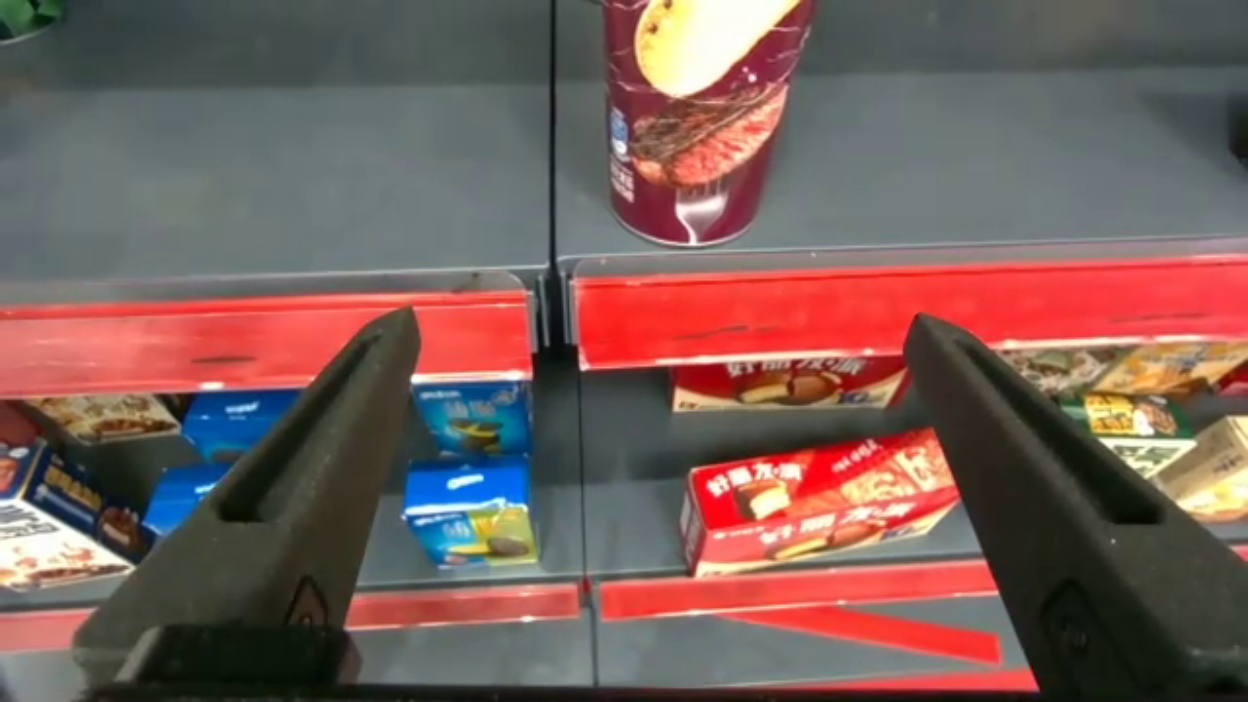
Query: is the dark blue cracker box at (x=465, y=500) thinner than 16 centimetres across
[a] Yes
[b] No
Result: a
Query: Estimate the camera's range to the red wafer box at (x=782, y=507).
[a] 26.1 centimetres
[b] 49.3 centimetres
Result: b
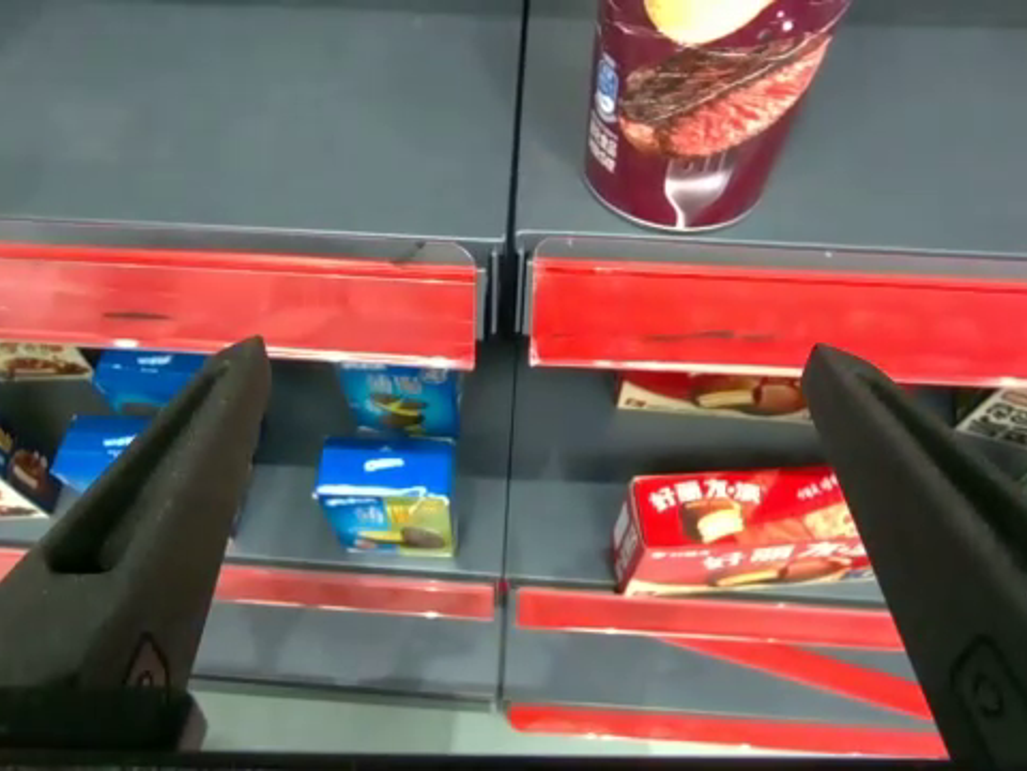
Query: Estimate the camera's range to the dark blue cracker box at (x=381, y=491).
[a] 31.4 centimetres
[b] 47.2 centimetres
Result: b
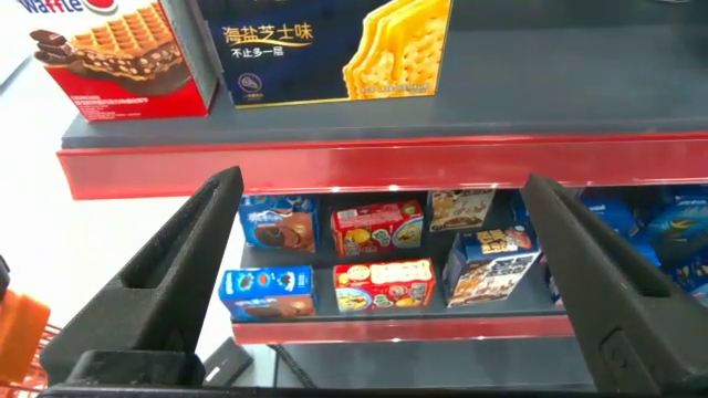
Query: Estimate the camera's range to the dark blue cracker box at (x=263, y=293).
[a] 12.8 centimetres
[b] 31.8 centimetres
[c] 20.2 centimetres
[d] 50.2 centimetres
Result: d
